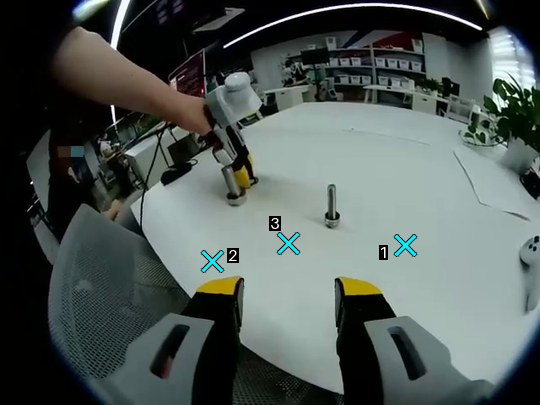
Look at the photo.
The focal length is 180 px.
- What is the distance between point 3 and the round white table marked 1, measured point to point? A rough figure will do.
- 0.15 metres
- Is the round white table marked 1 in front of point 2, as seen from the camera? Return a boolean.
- True
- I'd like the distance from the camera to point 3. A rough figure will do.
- 0.22 metres
